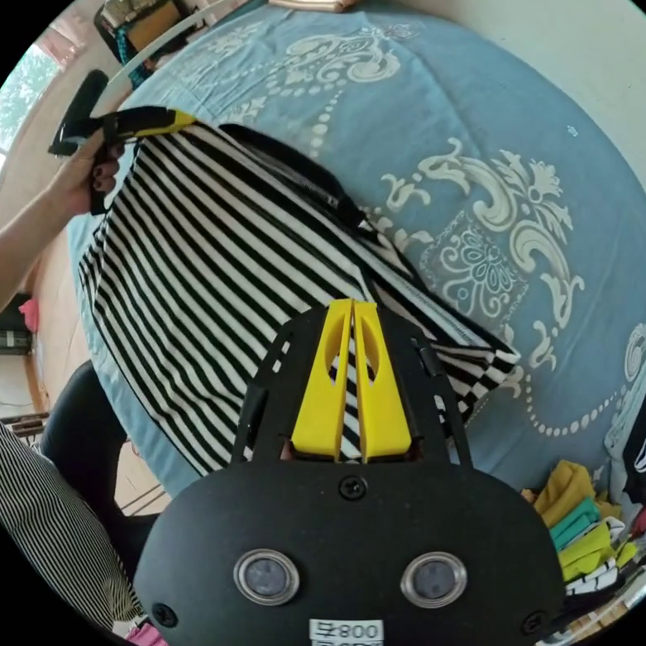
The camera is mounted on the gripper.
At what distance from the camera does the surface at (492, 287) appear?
About 21.2 cm.

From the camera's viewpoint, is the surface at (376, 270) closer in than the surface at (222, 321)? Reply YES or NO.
YES.

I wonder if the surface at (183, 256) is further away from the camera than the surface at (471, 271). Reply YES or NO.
YES.

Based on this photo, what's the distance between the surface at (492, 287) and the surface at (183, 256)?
About 38.6 cm.

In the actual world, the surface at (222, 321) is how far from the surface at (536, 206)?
About 42.1 cm.

